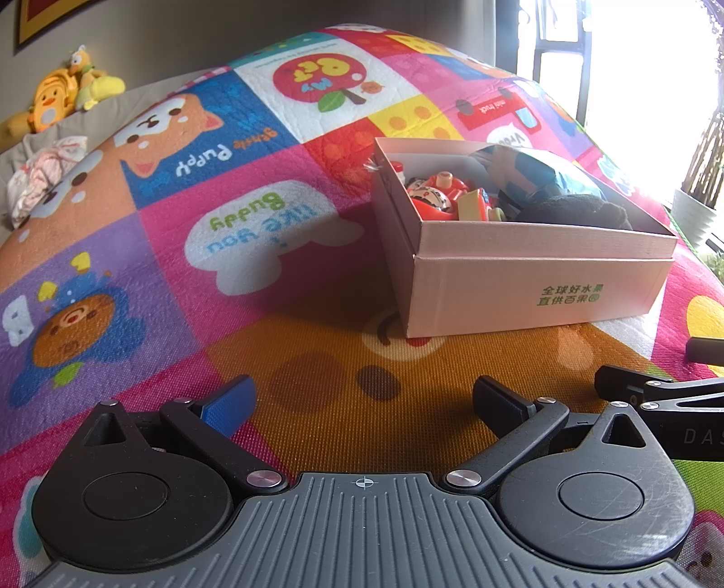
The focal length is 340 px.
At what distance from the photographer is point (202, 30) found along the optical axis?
0.828 meters

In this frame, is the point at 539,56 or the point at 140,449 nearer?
the point at 140,449

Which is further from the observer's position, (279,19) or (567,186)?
(279,19)

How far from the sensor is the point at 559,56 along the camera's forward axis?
6.742 ft

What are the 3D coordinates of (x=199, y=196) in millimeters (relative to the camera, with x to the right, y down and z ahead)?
(-158, -98, 294)

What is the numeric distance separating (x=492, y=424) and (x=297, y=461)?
7.9cm

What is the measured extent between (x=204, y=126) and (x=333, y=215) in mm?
201

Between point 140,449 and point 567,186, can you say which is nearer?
point 140,449

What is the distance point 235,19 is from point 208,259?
1177 mm

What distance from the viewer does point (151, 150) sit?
29.6 cm

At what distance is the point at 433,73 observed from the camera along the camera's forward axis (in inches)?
16.63

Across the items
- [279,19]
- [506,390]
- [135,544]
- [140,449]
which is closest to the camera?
[135,544]

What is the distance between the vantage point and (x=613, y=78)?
1657 millimetres

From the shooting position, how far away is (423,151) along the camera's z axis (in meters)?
0.302

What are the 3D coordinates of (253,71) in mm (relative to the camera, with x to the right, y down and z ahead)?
(-154, -322, 386)

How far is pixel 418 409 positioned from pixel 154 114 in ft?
1.439

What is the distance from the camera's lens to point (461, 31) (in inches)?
22.08

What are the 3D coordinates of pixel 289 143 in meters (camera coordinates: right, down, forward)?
(-0.082, -0.175, 0.349)

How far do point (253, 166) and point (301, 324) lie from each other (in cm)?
21.7

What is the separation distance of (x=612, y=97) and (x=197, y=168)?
9.786ft

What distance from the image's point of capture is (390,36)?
18.92 inches

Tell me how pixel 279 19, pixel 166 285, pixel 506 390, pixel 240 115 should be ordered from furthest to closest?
pixel 279 19, pixel 240 115, pixel 166 285, pixel 506 390

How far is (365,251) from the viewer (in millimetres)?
257
